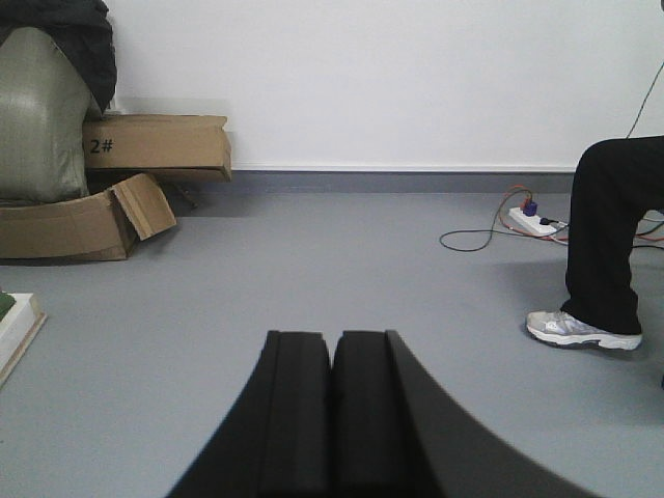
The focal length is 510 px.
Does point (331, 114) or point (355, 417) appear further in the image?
point (331, 114)

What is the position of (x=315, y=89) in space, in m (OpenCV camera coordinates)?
(-0.062, -0.584, 2.113)

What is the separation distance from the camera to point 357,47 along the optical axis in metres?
2.023

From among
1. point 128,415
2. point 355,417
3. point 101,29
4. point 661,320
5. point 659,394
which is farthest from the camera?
point 101,29

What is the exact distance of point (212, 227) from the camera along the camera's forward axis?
2066 millimetres

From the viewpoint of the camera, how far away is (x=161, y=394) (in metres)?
1.306

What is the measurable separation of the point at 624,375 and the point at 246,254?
1.248 metres

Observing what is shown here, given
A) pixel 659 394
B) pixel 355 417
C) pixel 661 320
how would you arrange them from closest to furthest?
pixel 355 417, pixel 659 394, pixel 661 320

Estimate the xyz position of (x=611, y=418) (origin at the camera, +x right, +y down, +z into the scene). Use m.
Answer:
(0.690, 0.460, 1.272)

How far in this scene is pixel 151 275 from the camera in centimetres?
176.5

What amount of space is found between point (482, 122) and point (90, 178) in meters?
1.597

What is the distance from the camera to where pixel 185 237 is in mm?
1999

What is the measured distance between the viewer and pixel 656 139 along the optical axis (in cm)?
137.0

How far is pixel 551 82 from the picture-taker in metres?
2.119

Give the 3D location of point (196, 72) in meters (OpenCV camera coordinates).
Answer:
(-0.536, -0.639, 2.063)

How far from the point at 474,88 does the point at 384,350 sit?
2182 millimetres

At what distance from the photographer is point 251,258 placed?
6.125 feet

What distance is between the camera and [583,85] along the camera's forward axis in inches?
83.88

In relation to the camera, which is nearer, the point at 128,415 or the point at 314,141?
the point at 128,415

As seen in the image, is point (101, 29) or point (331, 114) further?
point (331, 114)

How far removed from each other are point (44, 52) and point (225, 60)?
2.073 ft

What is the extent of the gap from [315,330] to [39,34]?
4.390 ft

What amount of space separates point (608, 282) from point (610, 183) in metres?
0.278
